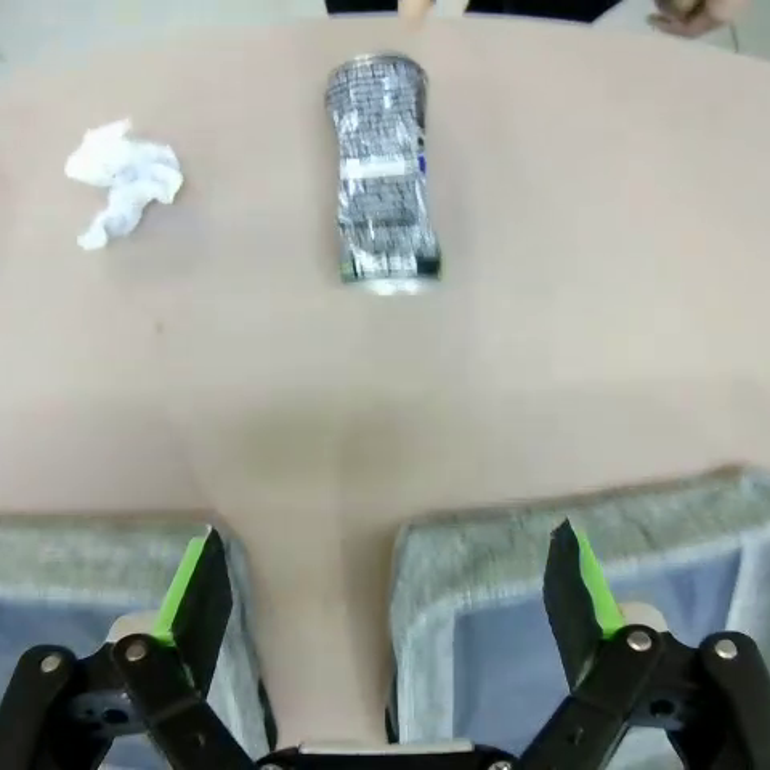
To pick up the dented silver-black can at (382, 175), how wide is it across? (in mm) 40 mm wide.
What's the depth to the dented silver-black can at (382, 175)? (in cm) Approximately 25 cm.
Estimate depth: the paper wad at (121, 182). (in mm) Roughly 262 mm from the viewpoint.
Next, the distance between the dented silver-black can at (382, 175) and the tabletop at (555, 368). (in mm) Straight line: 144 mm.
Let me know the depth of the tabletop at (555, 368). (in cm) About 31 cm from the camera.
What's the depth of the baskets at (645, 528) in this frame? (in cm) Around 27 cm.
